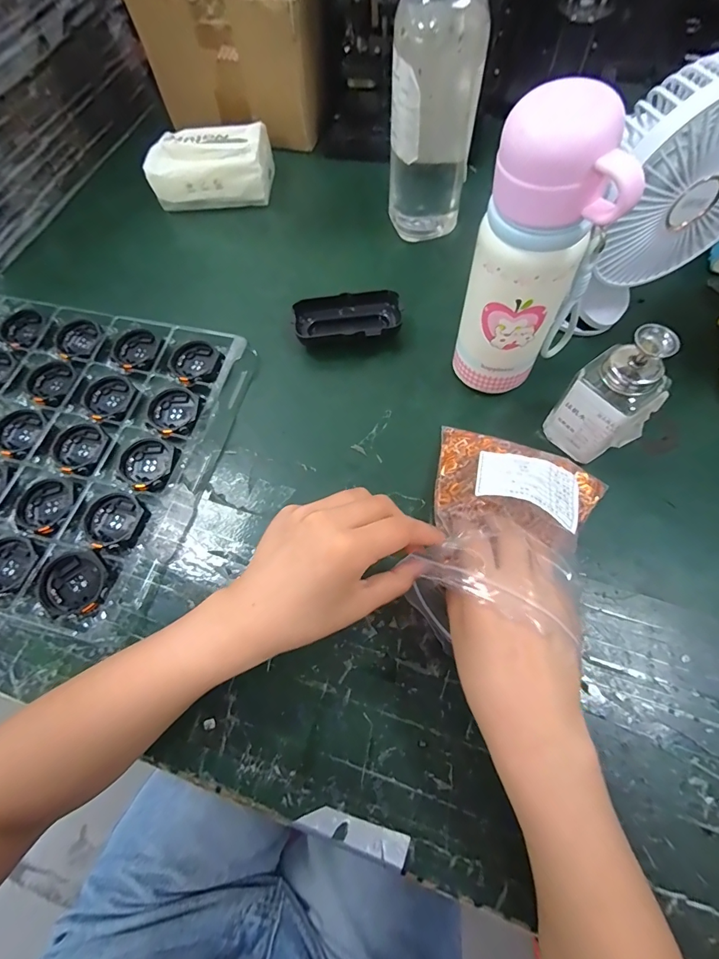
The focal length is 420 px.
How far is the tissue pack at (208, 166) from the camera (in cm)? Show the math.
Endpoints: (143, 172), (273, 159)
Actual size ≈ 16.6 cm
Size in the image = √((273 - 143)² + (172 - 159)²) = 131 px
Distance from the camera = focal length · actual size / size in the image = 420 · 16.6 / 131 = 53.2 cm
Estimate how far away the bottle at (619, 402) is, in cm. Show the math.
Endpoints: (669, 328), (574, 461)
Actual size ≈ 12.9 cm
Size in the image = √((669 - 574)² + (461 - 328)²) = 163 px
Distance from the camera = focal length · actual size / size in the image = 420 · 12.9 / 163 = 33.2 cm
